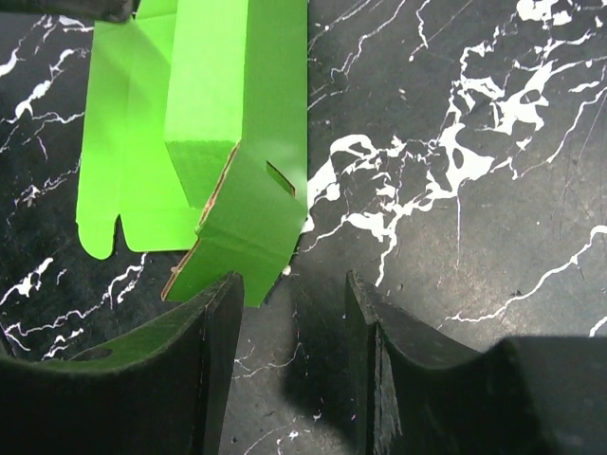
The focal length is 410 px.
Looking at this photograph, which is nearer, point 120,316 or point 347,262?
point 347,262

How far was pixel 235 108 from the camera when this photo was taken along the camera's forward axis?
12.5cm

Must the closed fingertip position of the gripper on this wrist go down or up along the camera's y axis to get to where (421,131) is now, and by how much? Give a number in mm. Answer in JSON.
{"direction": "up", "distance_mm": 64}

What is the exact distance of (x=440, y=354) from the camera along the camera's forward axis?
0.231ft

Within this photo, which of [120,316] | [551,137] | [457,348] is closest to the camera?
[457,348]

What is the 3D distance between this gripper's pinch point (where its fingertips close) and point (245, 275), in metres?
0.02

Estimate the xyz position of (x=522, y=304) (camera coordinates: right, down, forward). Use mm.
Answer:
(92, 33, 169)

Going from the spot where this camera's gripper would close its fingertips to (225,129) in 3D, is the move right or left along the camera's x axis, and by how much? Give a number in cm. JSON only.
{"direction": "left", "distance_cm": 1.9}

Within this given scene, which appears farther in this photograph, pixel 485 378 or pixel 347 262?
pixel 347 262

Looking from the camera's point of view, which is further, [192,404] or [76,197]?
[76,197]

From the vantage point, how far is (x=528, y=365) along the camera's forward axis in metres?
0.03

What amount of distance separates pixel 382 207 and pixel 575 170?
0.08 m

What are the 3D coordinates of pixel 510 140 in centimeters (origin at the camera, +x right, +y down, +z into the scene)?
(9.3, -3.9, 18.3)

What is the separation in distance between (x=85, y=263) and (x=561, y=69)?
25.3 centimetres

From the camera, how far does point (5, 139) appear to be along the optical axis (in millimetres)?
249

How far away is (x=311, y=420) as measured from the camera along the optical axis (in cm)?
18.0

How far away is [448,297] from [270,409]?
0.308 ft

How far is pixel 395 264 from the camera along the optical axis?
0.604ft

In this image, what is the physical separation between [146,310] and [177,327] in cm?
13.0

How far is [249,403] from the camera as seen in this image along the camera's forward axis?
188 millimetres

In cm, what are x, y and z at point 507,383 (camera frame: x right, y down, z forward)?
(1.8, 1.4, 3.6)

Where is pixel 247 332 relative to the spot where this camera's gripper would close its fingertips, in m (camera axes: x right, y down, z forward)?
(-0.022, 0.030, 0.045)

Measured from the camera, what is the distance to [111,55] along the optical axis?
0.24m

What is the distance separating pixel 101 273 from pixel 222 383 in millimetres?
133

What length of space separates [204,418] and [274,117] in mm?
103

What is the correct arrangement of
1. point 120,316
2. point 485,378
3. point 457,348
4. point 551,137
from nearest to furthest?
point 485,378 → point 457,348 → point 551,137 → point 120,316

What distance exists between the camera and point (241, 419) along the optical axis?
7.37 inches
